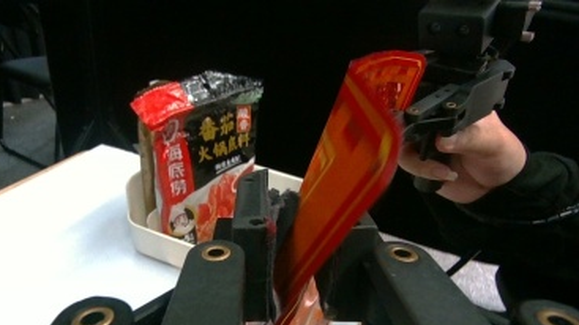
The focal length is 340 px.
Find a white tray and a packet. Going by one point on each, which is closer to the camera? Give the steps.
White tray: pixel (155, 245), depth ≈ 39.2 cm
Packet: pixel (197, 112), depth ≈ 35.0 cm
Compare the depths: 35.0 < 39.2
Closer: packet
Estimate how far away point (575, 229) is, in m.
0.29
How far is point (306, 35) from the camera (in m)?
0.79
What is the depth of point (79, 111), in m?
1.40
